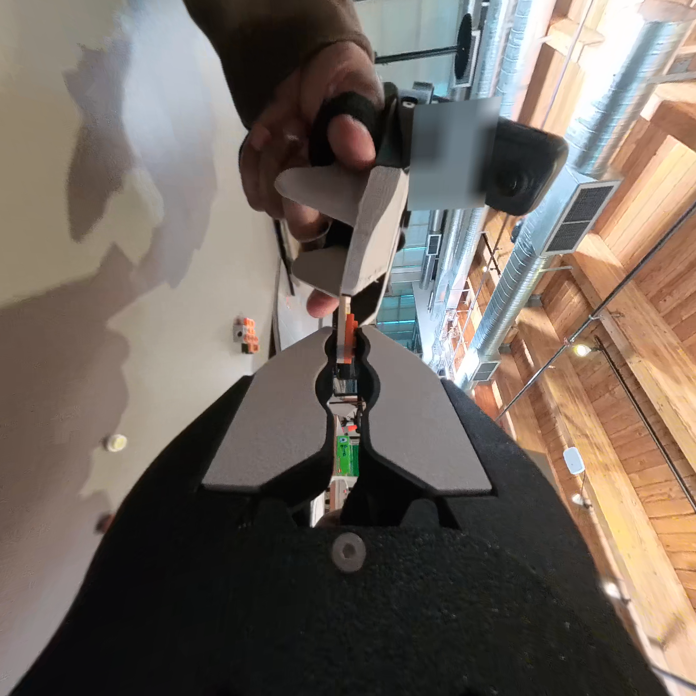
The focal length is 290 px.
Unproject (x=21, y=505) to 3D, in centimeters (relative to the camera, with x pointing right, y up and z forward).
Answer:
(-11.6, -5.6, 10.4)

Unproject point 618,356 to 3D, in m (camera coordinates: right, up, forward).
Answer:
(2.768, -0.087, 2.991)

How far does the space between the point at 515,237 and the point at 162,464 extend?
4.209 m

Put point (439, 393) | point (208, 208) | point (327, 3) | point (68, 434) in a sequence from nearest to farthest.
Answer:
1. point (439, 393)
2. point (68, 434)
3. point (327, 3)
4. point (208, 208)

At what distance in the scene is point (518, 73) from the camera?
3.493m

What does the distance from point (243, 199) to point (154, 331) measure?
0.205 metres

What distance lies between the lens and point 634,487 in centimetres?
288.7

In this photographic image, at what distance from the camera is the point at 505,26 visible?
3650 mm

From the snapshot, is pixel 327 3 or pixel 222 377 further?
pixel 222 377

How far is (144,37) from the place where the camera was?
0.176m

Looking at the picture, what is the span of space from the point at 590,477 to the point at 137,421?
4.034 metres

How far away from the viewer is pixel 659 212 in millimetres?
2484

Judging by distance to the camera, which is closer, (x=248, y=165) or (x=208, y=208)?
(x=248, y=165)

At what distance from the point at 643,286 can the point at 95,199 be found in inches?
149.61

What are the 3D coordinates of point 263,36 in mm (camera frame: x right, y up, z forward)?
(-47, 175, 164)

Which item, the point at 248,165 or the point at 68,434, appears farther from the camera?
the point at 248,165

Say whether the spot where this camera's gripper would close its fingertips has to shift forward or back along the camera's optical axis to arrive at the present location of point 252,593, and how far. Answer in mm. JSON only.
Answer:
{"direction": "back", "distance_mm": 100}

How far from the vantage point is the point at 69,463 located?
0.394ft

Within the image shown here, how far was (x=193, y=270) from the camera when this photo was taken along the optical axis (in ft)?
0.700

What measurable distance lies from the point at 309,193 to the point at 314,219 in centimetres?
4.8

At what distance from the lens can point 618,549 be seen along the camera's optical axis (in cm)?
264.3

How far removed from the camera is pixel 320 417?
0.081 meters

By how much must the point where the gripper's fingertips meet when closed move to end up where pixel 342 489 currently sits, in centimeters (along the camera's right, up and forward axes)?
(-3.1, -80.0, 149.3)

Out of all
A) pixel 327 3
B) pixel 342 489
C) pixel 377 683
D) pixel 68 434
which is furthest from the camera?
pixel 342 489

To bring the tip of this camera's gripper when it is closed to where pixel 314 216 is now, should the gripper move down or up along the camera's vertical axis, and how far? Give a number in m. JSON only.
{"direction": "up", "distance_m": 0.070}

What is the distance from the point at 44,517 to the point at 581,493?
4.960 meters

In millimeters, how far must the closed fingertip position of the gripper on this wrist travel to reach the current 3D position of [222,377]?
151
